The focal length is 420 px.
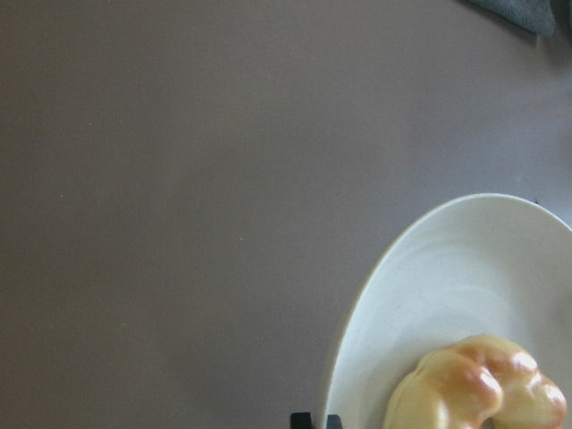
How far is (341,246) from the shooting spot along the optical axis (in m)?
0.30

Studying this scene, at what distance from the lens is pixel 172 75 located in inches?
10.18

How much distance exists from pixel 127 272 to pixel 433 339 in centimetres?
16.6

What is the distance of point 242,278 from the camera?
265mm

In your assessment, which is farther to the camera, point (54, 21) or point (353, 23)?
point (353, 23)

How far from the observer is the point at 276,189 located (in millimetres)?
282

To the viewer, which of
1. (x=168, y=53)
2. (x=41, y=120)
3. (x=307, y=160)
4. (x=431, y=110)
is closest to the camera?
(x=41, y=120)

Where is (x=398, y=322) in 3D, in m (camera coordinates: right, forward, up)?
(0.049, 0.181, -0.046)

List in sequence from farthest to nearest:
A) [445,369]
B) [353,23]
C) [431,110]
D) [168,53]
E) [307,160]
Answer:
[431,110] > [353,23] > [307,160] > [168,53] > [445,369]

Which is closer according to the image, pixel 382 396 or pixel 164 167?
pixel 382 396

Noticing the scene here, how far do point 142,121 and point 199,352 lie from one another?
0.466 ft

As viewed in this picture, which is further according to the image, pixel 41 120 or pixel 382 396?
pixel 41 120

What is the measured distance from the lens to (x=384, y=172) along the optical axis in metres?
0.32

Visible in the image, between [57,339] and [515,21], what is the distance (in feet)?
1.55

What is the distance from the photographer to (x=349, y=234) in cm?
30.4

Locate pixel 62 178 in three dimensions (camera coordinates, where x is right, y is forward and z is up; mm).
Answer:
(-122, 226, 21)

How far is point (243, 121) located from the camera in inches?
10.88

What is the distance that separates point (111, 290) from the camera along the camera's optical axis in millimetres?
231

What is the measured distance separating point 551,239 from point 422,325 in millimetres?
85

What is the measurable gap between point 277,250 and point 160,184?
0.09 m

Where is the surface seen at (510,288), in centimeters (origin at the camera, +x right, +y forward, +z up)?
(11.5, 21.3, -3.6)

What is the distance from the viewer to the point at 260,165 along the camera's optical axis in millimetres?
278

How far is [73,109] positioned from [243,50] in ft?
0.38
